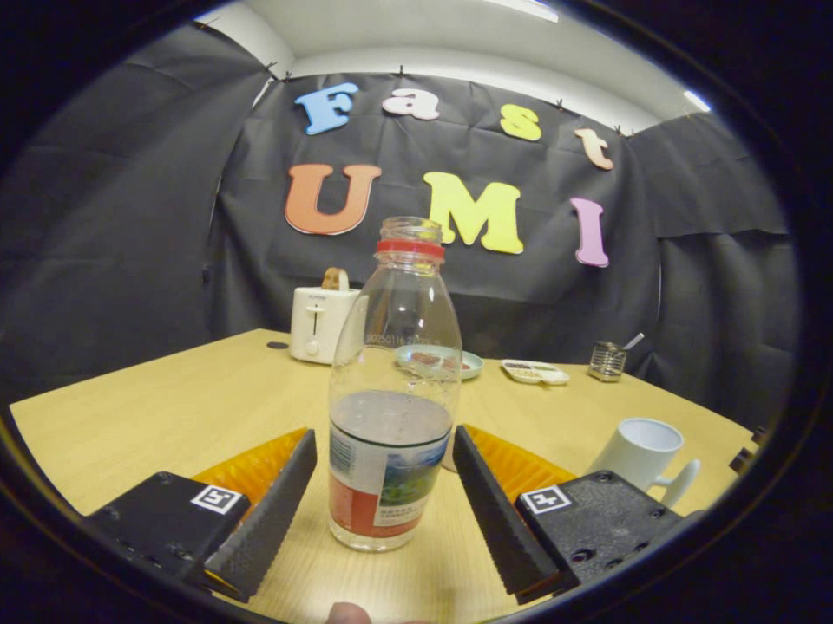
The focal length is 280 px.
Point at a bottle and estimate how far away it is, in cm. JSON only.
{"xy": [392, 389], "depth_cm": 11.3}
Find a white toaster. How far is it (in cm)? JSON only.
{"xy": [320, 321], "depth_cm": 54.1}
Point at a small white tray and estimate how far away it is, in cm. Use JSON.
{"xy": [534, 372], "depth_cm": 57.3}
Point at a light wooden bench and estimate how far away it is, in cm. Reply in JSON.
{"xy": [167, 415], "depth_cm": 24.4}
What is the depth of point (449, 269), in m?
0.83
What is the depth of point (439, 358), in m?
0.12
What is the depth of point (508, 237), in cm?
82.7
